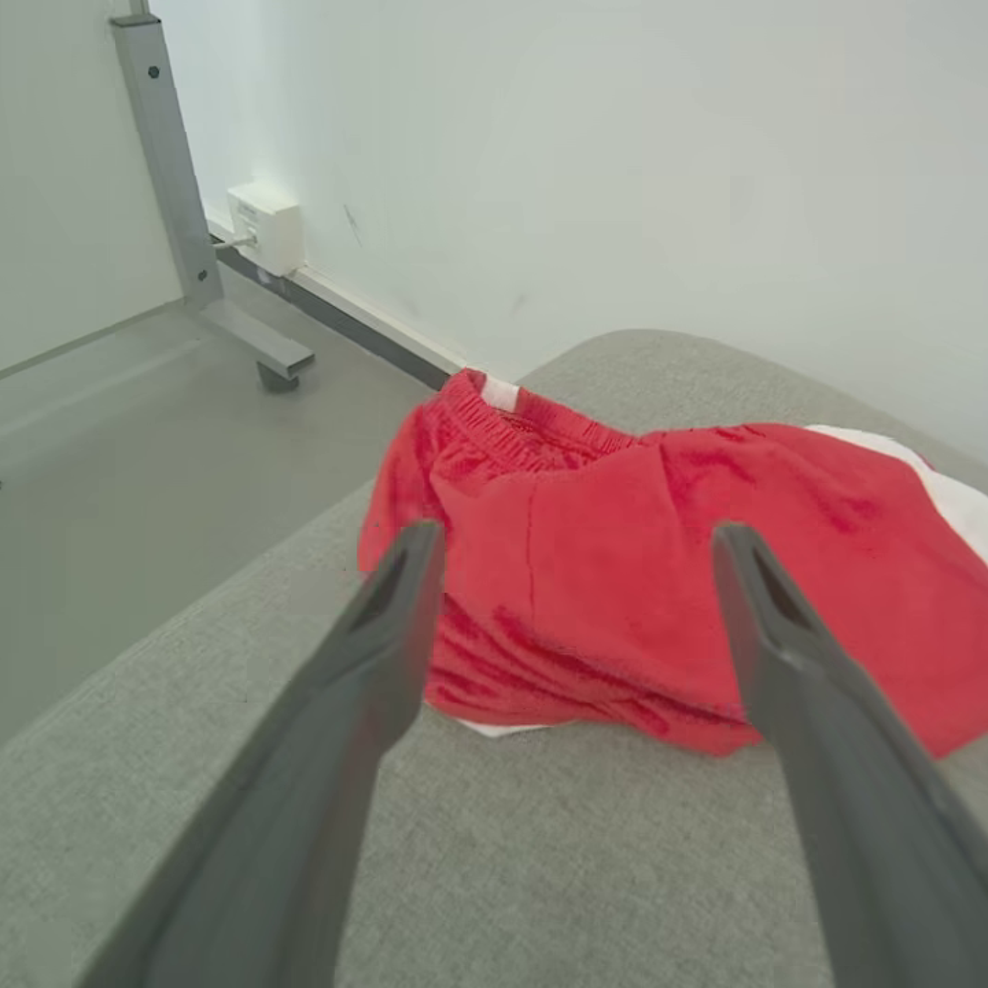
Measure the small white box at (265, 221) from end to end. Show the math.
Real size ≈ 11.8 cm
Endpoints: (259, 183), (275, 276)
Size in the image = √((275 − 259)² + (276 − 183)²) = 94 px
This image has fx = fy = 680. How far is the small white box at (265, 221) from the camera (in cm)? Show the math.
Distance = focal length × real size ÷ size in the image = 680 × 11.8 ÷ 94 = 85.4 cm
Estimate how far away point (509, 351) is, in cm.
76.3
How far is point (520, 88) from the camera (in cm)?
59.5
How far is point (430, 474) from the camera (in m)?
0.26
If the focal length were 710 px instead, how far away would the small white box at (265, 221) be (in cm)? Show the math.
Distance = focal length × real size ÷ size in the image = 710 × 11.8 ÷ 94 = 89.1 cm
